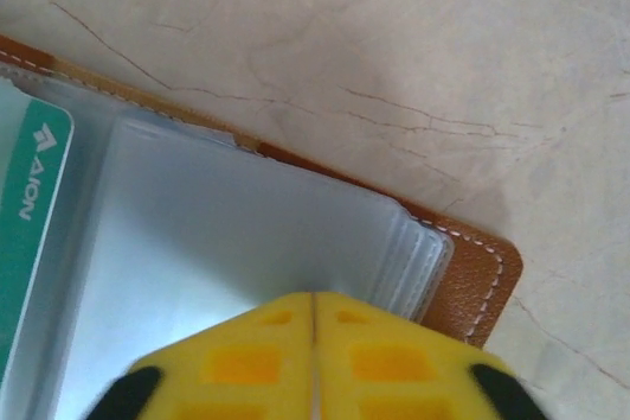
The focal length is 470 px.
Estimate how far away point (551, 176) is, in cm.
9.3
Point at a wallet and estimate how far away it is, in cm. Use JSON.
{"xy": [482, 267], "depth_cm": 9.5}
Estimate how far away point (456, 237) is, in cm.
9.4
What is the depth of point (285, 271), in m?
0.095
